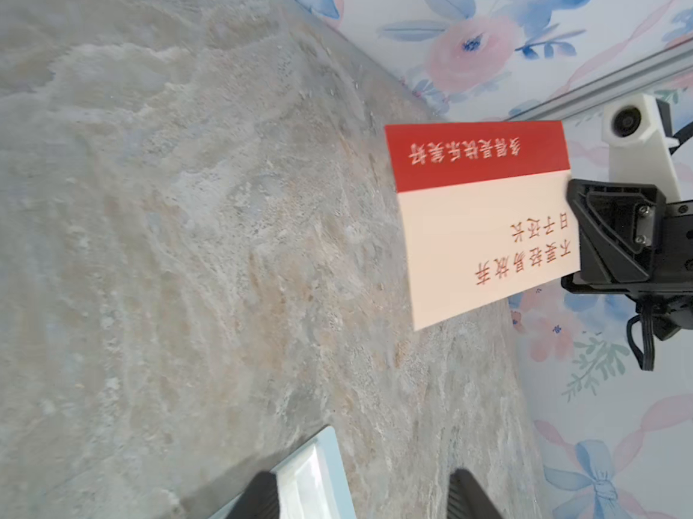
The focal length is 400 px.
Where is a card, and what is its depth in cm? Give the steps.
Position in the image: (487, 217)
Edges: (474, 123), (499, 298)
Span in pixels = √((499 - 474)² + (298 - 123)²) = 177 px
Real span ≈ 9.1 cm
Depth = focal length × real span / span in pixels = 400 × 9.1 / 177 = 20.6 cm
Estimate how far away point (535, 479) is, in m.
0.600
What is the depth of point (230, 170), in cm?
25.5
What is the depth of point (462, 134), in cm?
21.1
